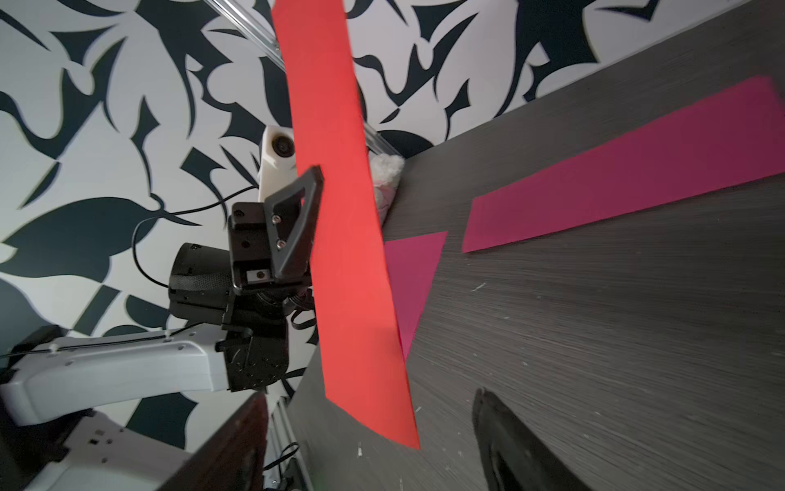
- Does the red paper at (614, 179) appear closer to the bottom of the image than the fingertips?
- No.
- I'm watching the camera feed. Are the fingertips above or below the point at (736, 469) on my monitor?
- Above.
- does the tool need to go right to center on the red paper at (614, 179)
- Yes.
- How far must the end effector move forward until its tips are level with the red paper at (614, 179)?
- 23.6 centimetres.
